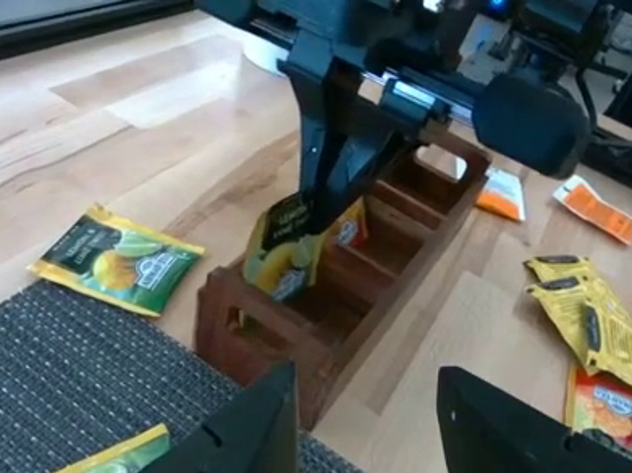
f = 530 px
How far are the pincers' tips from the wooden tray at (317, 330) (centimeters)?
12.5 centimeters
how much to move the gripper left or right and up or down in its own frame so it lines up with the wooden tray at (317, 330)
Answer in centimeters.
1.5 centimeters to the left, then 3.9 centimeters down
